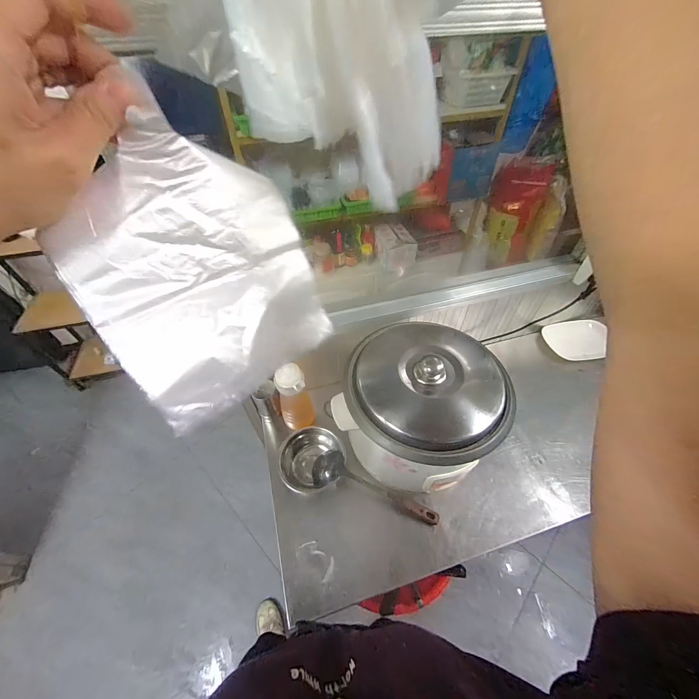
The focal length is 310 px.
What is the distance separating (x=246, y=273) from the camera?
9.06 inches

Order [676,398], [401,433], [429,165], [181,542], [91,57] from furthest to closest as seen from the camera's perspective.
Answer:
[181,542], [401,433], [429,165], [91,57], [676,398]

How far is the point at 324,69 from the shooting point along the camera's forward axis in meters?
0.19

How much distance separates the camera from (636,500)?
14.0 centimetres

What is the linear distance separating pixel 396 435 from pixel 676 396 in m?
0.43

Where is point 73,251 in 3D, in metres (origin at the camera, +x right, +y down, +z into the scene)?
(-0.153, -0.054, 0.171)

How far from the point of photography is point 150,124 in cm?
17.7

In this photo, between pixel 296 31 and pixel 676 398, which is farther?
pixel 296 31

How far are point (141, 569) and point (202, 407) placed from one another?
1.61 meters

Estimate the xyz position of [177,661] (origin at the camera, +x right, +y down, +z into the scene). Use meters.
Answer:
(-0.623, 1.134, 1.118)

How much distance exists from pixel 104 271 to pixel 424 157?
0.25 meters

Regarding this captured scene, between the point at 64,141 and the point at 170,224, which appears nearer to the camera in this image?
the point at 64,141

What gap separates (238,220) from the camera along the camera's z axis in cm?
22.1

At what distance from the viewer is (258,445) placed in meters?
1.55

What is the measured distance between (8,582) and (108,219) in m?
1.85

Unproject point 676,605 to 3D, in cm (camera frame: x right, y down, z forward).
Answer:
(13.7, 10.7, 12.9)

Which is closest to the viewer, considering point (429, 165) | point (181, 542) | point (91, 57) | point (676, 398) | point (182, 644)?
point (676, 398)

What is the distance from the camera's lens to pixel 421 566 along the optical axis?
0.64 m

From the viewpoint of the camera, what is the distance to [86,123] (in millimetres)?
156

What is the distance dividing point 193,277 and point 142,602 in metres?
1.65

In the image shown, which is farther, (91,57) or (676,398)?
(91,57)

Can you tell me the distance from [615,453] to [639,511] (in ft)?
0.08

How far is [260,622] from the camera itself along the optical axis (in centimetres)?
111.2
